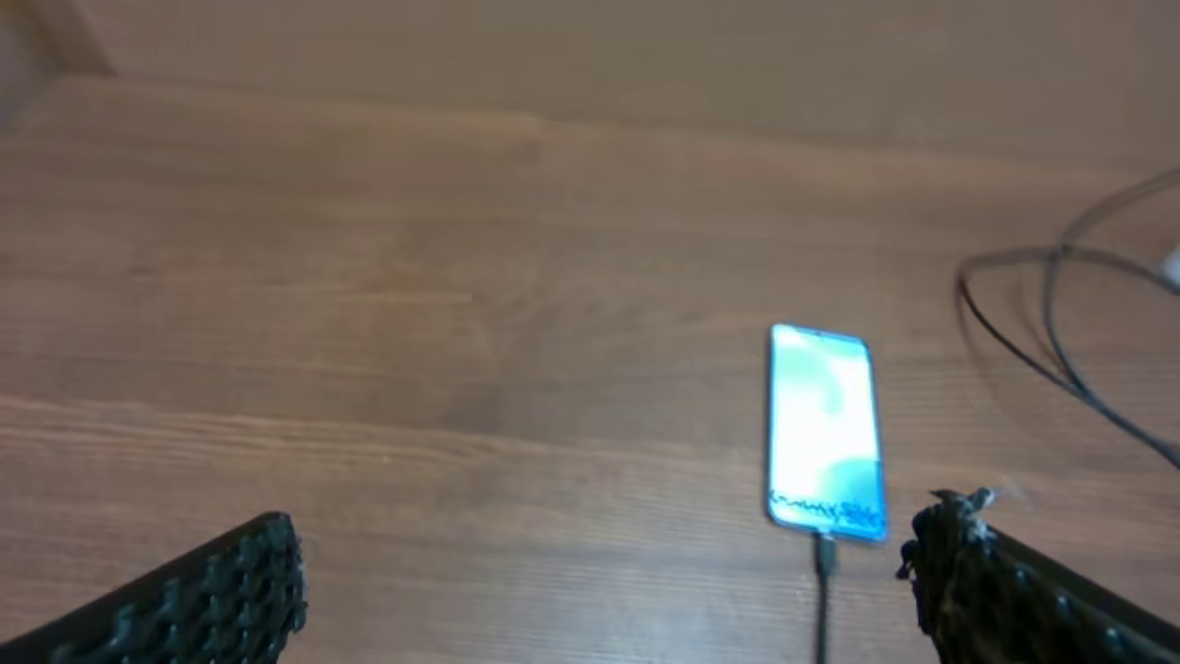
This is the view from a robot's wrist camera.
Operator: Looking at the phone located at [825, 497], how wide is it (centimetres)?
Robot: 7.7
